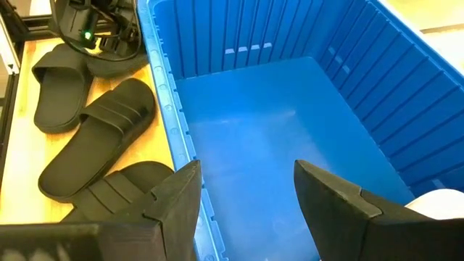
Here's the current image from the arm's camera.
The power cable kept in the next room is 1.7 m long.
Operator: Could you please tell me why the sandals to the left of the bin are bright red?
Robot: The sandals are actually a dark colour, close to black, rather than bright red.
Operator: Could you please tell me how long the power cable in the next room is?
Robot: The power cable in the next room is 1.7 m long.
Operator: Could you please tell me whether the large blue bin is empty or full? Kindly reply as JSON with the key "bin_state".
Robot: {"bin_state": "empty"}
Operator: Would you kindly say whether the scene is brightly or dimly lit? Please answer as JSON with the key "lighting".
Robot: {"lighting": "bright"}
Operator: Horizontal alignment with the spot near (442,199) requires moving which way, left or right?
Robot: right
